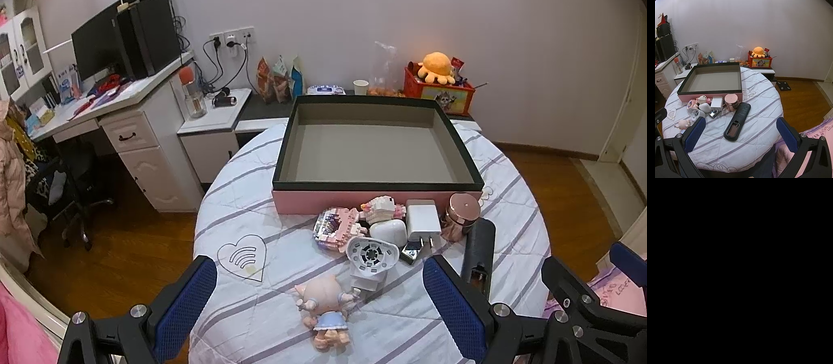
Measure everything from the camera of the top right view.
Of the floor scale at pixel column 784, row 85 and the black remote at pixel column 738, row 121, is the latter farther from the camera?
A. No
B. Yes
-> A
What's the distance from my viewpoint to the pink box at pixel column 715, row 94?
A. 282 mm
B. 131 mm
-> A
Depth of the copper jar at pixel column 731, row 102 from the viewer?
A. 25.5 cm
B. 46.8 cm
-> A
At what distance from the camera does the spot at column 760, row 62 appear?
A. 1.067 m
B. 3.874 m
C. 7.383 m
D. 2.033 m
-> A
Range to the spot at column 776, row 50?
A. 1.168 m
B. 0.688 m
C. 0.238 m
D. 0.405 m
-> A
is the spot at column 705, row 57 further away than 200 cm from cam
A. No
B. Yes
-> A
